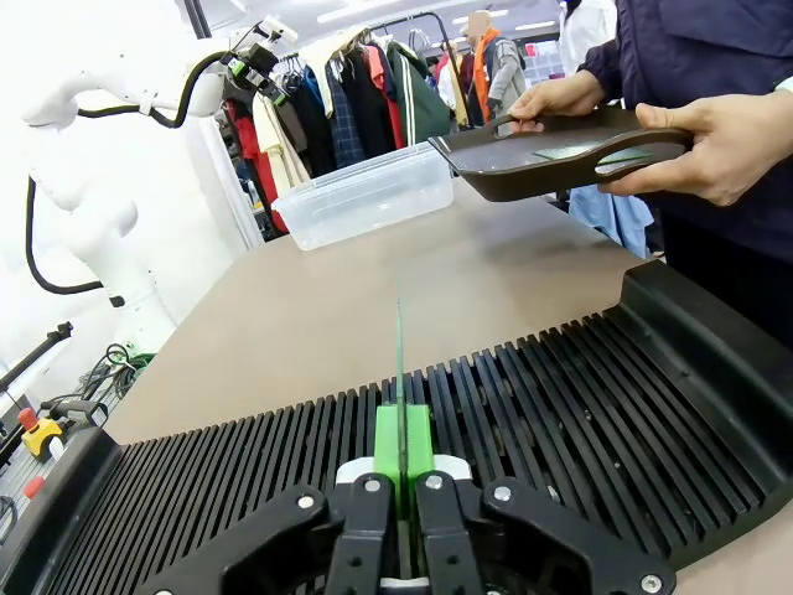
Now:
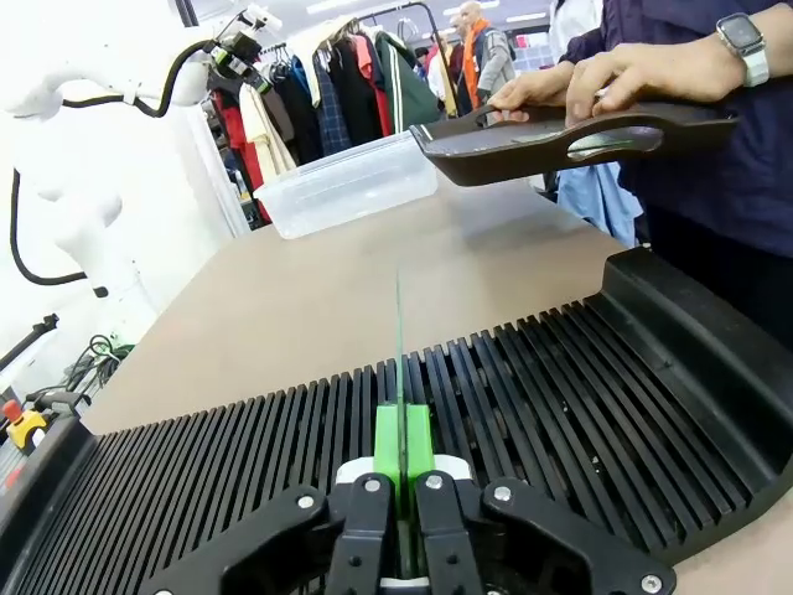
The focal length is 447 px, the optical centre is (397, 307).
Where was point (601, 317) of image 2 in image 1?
[620, 329]
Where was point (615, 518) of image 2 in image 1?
[638, 520]
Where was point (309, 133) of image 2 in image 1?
[322, 143]
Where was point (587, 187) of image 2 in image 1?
[598, 196]
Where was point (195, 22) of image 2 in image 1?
[207, 34]
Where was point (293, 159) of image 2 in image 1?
[306, 169]
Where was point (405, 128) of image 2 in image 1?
[419, 139]
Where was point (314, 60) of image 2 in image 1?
[326, 70]
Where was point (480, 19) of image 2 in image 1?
[489, 28]
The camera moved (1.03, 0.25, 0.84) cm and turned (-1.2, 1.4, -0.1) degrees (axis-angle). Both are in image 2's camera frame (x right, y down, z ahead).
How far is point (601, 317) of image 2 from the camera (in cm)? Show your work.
Match in image 1: (620, 329)
Lens distortion: too large to triangulate
Estimated depth: about 25.5 cm
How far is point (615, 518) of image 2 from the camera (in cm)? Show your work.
Match in image 1: (638, 520)
Lens distortion: too large to triangulate
Estimated depth: about 13.9 cm
